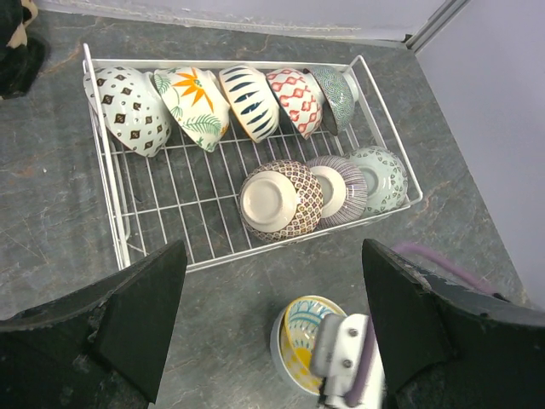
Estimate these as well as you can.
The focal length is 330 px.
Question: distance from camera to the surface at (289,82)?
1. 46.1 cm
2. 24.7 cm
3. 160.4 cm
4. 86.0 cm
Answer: 1. 46.1 cm

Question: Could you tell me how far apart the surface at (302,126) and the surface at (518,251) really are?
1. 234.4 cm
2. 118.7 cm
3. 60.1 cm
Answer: 3. 60.1 cm

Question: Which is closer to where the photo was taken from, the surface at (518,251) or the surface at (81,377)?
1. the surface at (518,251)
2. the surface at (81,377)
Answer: 2. the surface at (81,377)

